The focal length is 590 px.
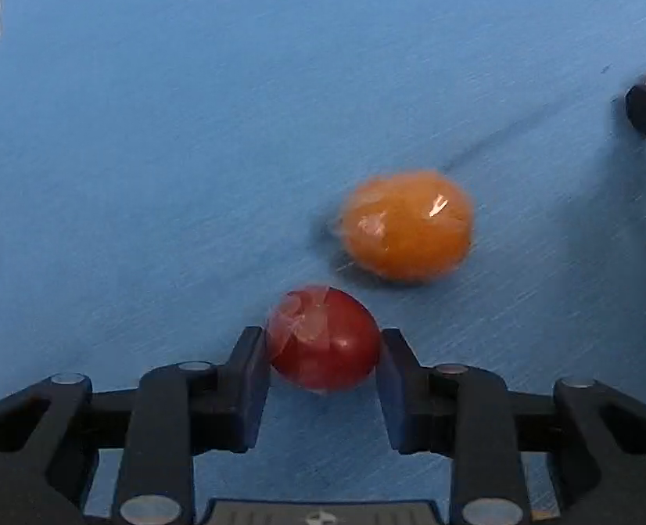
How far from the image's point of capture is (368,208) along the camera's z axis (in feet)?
0.566

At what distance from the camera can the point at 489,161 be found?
0.658 ft

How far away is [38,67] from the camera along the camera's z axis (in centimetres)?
23.2

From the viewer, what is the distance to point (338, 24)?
9.04 inches

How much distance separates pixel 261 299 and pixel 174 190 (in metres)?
0.053

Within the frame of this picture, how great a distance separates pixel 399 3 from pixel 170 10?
103mm

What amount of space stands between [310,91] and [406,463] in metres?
0.139

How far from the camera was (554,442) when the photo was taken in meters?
0.095

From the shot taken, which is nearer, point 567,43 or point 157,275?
point 157,275

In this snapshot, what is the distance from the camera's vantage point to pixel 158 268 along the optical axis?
19.3 cm

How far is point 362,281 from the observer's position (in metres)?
0.187

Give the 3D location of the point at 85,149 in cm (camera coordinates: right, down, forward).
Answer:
(-9.4, -4.3, 21.4)

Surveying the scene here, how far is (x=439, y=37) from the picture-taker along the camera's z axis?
224 millimetres

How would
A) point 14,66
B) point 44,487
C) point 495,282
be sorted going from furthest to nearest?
point 14,66 > point 495,282 > point 44,487

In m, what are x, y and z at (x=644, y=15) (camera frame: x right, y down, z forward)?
(0.152, -0.113, 0.226)

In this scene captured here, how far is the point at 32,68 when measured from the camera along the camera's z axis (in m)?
0.232

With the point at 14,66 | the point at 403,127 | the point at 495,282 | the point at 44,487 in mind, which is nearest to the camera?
the point at 44,487

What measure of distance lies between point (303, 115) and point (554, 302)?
113mm

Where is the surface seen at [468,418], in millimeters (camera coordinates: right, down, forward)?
(23, 25, 87)

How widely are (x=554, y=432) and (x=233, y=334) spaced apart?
113 mm

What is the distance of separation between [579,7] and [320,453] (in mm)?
216

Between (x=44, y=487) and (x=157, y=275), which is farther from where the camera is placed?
(x=157, y=275)

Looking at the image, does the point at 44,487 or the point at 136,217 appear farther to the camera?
the point at 136,217
